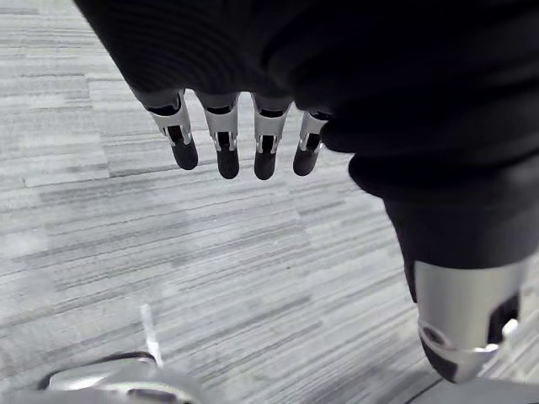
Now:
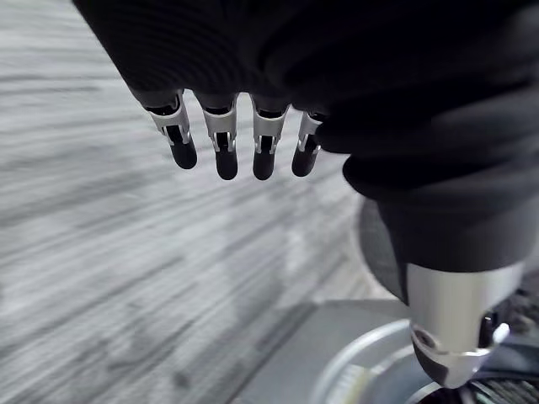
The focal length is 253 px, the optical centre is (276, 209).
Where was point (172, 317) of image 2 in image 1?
[312, 342]
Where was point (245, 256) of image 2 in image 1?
[367, 304]
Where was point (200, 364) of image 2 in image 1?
[331, 388]
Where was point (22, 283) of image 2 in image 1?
[232, 295]
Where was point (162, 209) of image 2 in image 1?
[309, 256]
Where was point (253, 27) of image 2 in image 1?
on the gripper
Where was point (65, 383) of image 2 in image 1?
[248, 371]
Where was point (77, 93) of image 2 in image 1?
hidden
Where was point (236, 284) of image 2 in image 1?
[359, 327]
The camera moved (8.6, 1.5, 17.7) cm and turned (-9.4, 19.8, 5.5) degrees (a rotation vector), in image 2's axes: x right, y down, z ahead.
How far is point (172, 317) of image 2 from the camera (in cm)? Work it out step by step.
Same point in image 1: (312, 342)
Lens distortion: small
With the camera's turn undone = (312, 342) rotated by (9.4, -19.8, -5.5) degrees = (234, 293)
Shift in x = 234 − 172 = 62 px
Pixels from centre = 234 − 276 = -42 px
Depth = (focal length × move right − pixels from centre × move ahead) / shift = (253 × 8.6 − (-42) × 17.7) / 62 = (2175.8 − (-743.4)) / 62 = 2919.2 / 62 = 47.1 cm
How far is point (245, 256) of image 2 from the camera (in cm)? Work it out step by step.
Same point in image 1: (367, 304)
Lens distortion: small
With the camera's turn undone = (367, 304) rotated by (9.4, -19.8, -5.5) degrees = (280, 250)
Shift in x = 280 − 245 = 35 px
Pixels from centre = 280 − 276 = 4 px
Depth = (focal length × move right − pixels from centre × move ahead) / shift = (253 × 8.6 − 4 × 17.7) / 35 = (2175.8 − 70.8) / 35 = 2105 / 35 = 60.1 cm
